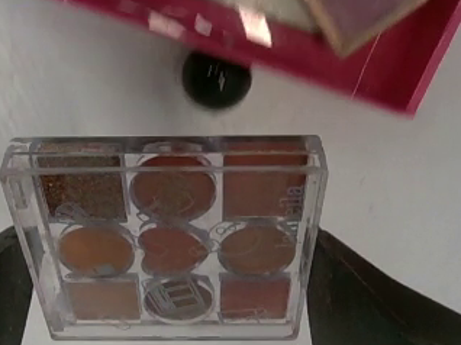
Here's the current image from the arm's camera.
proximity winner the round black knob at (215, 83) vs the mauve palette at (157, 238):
the mauve palette
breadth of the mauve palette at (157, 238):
0.066 m
